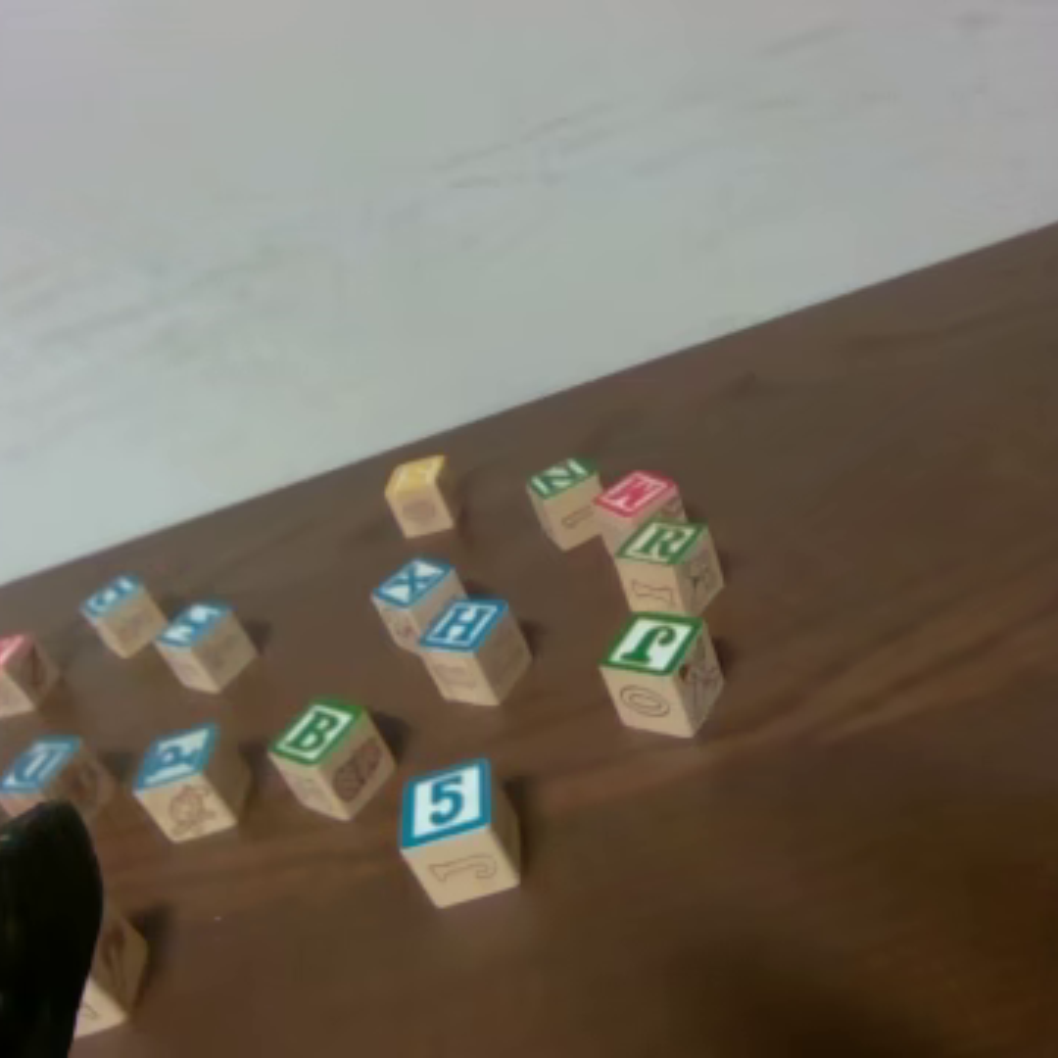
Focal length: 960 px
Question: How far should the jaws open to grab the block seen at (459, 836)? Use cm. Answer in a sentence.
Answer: The width across the block seen at (459, 836) works out to 3.7 centimeters.

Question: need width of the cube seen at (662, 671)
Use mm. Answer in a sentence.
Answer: The real-world width of the cube seen at (662, 671) is close to 42 millimeters.

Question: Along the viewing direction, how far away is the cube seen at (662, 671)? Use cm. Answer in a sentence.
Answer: The cube seen at (662, 671) sits 32.2 centimeters from the camera.

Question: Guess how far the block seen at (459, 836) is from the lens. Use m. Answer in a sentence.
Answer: The camera is separated from the block seen at (459, 836) by 0.291 meters.

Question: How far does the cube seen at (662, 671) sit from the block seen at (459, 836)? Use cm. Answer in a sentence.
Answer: Going straight from the block seen at (459, 836) to the cube seen at (662, 671) covers 8.6 centimeters.

